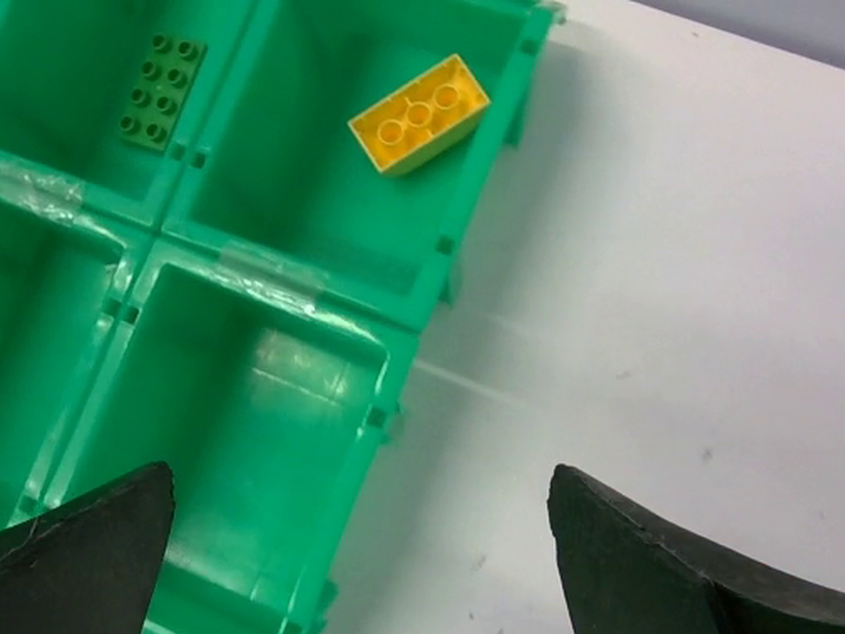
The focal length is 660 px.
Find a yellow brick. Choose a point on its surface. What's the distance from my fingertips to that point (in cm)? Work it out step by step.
Where the fingertips would meet: at (357, 480), depth ~ 14.9 cm
Yellow brick: at (417, 116), depth ~ 32.7 cm
Forward = object depth - fingertip depth = 32.7 - 14.9 = 17.8 cm
Right of the fingertips ~ 2.3 cm
Down from the fingertips ~ -15.9 cm
Total distance = sqrt(forward**2 + right**2 + down**2) = sqrt(17.8**2 + 2.3**2 + (-15.9)**2) = 24.0 cm
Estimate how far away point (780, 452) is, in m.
0.31
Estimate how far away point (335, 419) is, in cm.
33.6
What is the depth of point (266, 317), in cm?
33.8
